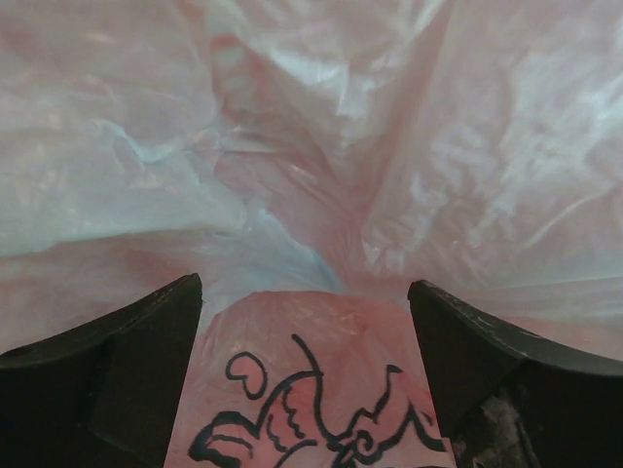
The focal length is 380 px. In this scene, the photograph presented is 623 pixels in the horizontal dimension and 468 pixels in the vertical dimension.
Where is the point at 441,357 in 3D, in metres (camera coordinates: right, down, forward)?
(0.036, 0.034, 0.107)

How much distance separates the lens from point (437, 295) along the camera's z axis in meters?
0.12

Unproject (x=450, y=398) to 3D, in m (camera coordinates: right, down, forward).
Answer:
(0.037, 0.043, 0.102)

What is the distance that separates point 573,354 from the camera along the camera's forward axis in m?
0.07

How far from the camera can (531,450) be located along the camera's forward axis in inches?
2.71

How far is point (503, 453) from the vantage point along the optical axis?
7.9cm

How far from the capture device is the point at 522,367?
0.07 metres

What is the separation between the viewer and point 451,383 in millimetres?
101

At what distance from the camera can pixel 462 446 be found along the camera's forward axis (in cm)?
9.6

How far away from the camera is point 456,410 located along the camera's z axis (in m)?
0.10

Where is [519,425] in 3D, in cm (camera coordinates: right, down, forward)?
(3.9, 3.6, 7.1)

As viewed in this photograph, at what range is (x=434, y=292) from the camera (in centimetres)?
11.9
